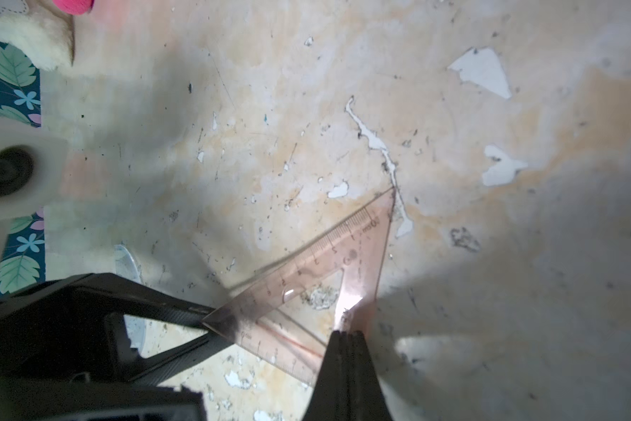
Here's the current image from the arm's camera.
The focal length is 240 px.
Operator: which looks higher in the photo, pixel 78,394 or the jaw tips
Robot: the jaw tips
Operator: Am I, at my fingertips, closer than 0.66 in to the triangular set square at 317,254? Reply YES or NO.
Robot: NO
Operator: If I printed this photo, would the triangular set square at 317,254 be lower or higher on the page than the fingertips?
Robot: higher
